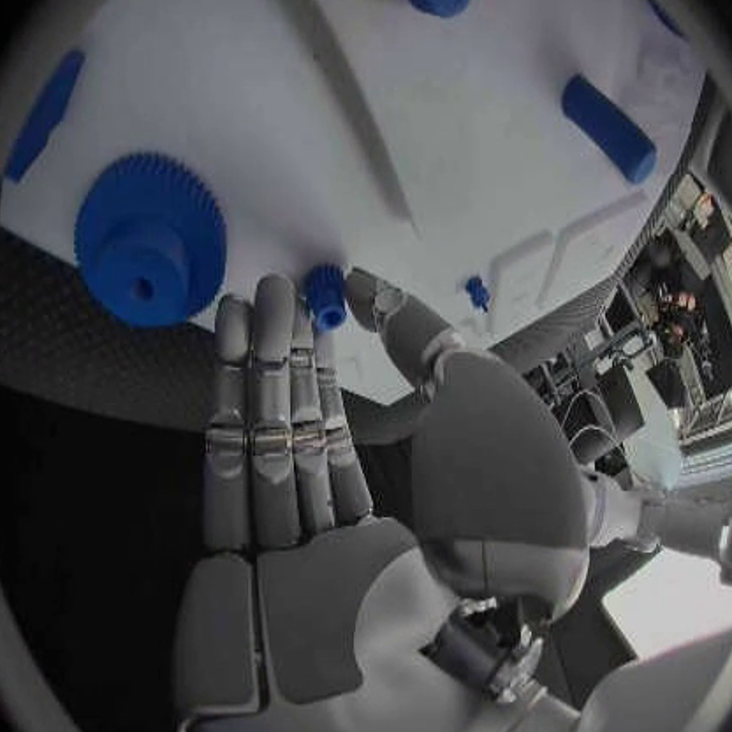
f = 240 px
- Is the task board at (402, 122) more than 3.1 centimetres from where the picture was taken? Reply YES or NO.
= YES
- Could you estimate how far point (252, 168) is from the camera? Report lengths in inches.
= 2.6
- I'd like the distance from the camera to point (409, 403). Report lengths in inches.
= 15.4
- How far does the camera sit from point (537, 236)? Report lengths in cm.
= 13.2
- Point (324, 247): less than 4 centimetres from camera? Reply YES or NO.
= NO
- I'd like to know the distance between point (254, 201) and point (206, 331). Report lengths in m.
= 0.075
